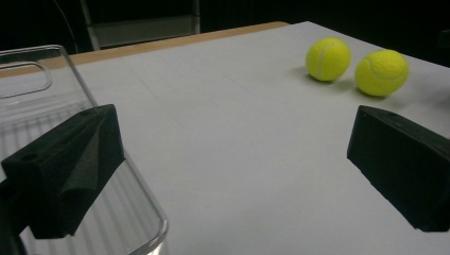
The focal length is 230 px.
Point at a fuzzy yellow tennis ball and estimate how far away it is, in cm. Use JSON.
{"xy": [328, 55], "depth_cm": 33.4}
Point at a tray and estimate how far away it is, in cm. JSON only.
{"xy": [36, 78], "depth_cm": 32.7}
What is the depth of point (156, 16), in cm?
147.3
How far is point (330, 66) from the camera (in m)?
0.34
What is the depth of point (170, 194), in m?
0.19
